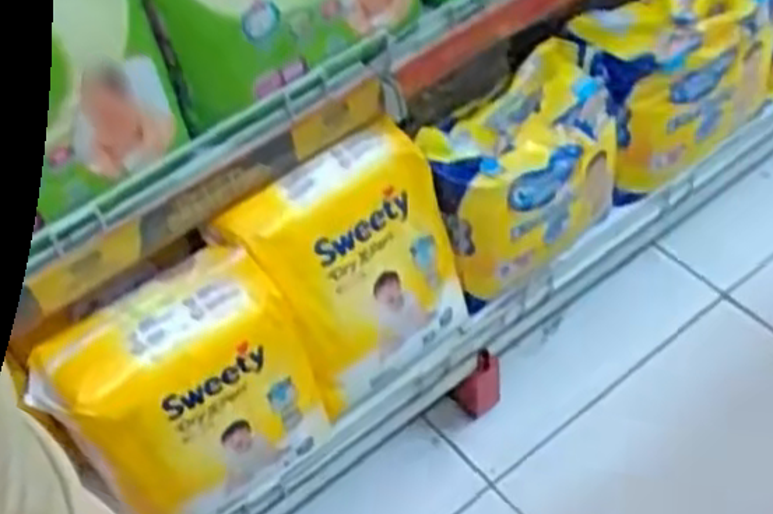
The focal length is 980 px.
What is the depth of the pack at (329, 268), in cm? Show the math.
Edges: (295, 167), (418, 359)
True size ≈ 20.9 cm
Size in the image = √((418 − 295)² + (359 − 167)²) = 228 px
Distance = focal length × true size ÷ size in the image = 980 × 20.9 ÷ 228 = 89.8 cm
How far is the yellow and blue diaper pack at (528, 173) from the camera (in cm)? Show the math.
Edges: (569, 41), (472, 308)
True size ≈ 28.4 cm
Size in the image = √((569 − 472)² + (308 − 41)²) = 284 px
Distance = focal length × true size ÷ size in the image = 980 × 28.4 ÷ 284 = 98.0 cm
